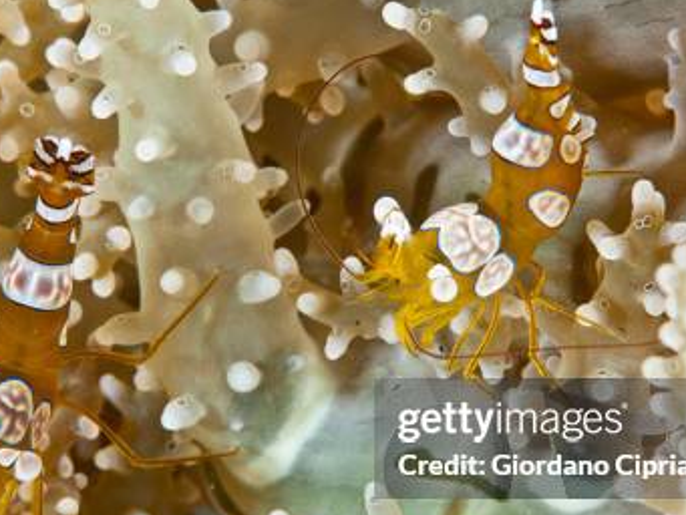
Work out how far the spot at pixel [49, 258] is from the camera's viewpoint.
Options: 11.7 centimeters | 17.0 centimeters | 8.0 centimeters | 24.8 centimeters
8.0 centimeters
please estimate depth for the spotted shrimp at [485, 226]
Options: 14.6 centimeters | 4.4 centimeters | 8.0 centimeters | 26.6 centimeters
8.0 centimeters
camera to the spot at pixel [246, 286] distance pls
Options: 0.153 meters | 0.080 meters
0.080 meters
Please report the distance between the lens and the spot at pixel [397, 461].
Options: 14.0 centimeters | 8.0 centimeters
8.0 centimeters
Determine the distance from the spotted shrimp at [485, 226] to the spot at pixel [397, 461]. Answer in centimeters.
1.0 centimeters
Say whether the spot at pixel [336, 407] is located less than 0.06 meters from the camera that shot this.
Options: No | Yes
No
